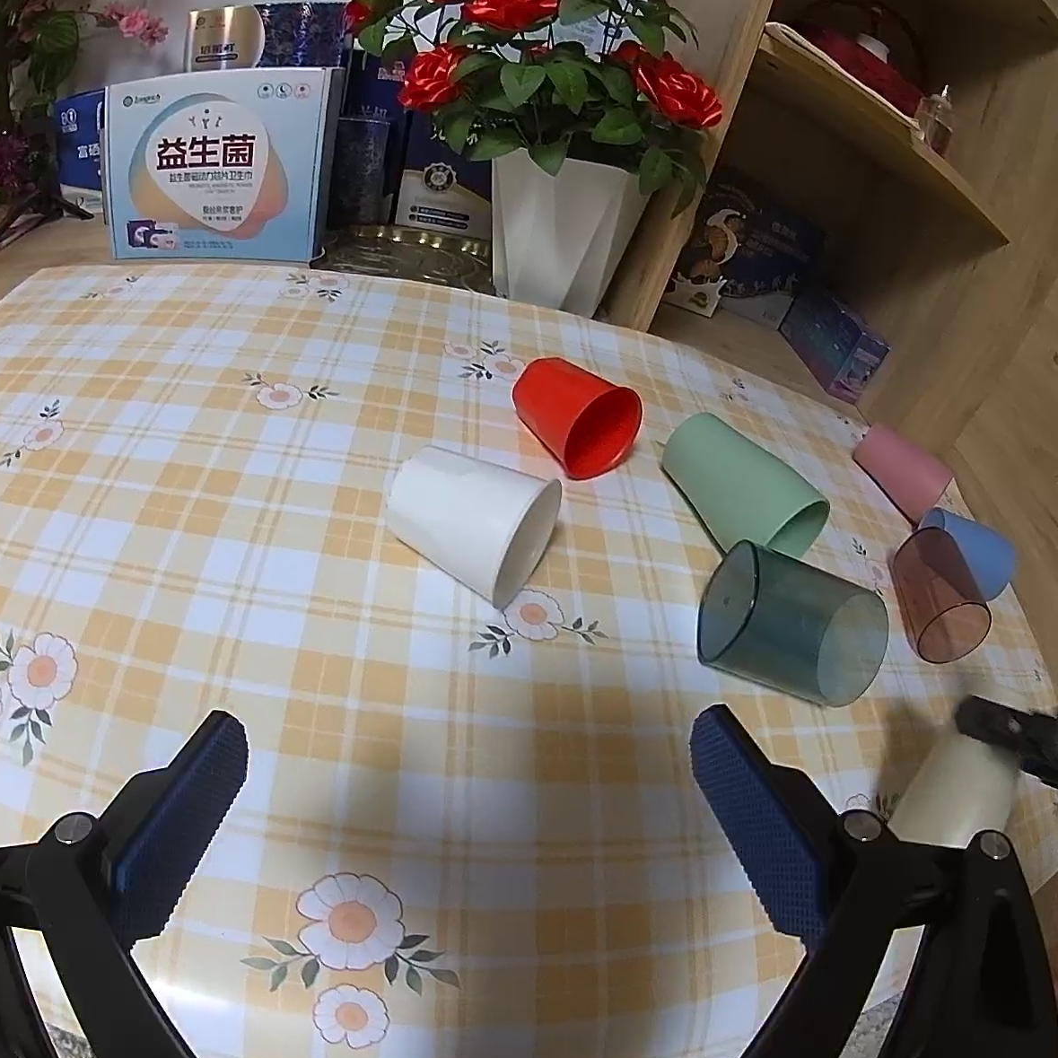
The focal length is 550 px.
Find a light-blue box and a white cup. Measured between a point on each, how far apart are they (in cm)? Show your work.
Light-blue box: pixel (217, 161), depth ~ 44.2 cm
White cup: pixel (476, 518), depth ~ 23.2 cm
Difference in the image plane ~ 49.2 cm
Depth difference = 44.2 - 23.2 = 21.0 cm
Total distance = sqrt(difference in the image plane**2 + depth difference**2) = sqrt(49.2**2 + 21.0**2) = 53.5 cm
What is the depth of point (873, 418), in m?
0.61
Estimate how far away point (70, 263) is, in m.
0.50
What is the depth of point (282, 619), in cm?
24.0
